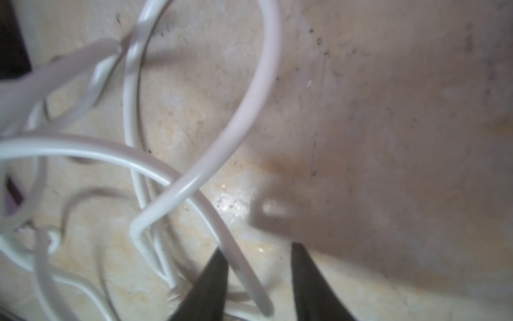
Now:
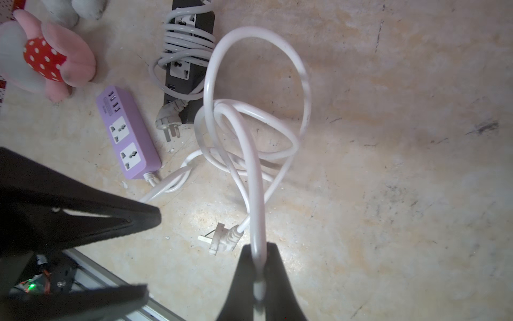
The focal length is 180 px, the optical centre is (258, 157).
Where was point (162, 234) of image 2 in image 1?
[90, 285]
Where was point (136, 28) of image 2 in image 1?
out of view
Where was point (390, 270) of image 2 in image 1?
out of view
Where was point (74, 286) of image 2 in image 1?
out of view
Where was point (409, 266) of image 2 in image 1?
out of view
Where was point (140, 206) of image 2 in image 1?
moved
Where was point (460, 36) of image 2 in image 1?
out of view
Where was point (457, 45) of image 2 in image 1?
out of view
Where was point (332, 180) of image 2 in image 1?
[339, 42]
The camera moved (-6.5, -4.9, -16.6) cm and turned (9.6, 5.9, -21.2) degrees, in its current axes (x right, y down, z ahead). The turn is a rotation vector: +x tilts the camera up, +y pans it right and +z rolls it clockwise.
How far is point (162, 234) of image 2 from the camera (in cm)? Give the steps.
Same point in image 1: (90, 285)
Lens distortion: small, but non-square pixels can throw off triangulation
Estimated depth ≈ 31.8 cm
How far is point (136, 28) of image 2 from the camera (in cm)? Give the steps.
Same point in image 1: out of view, so can't triangulate
Estimated depth ≈ 34.8 cm
